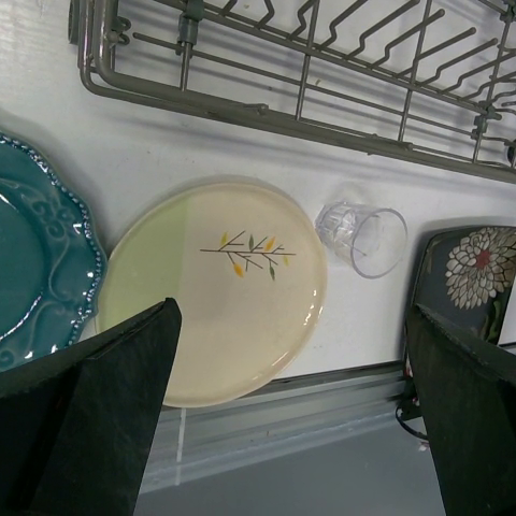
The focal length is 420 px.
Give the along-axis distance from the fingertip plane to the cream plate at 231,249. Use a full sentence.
Projected onto the approach axis, the distance from the fingertips to the cream plate at 231,249 comes to 15.7 cm.
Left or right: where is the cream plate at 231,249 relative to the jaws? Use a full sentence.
Aligning the TCP with the cream plate at 231,249 requires a shift to the left.
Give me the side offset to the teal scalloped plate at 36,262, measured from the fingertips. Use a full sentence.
For the fingers to line up with the teal scalloped plate at 36,262, the hand should shift 18.3 cm to the left.
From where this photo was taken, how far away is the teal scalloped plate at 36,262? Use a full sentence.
In camera coordinates, the teal scalloped plate at 36,262 has a depth of 28.7 cm.
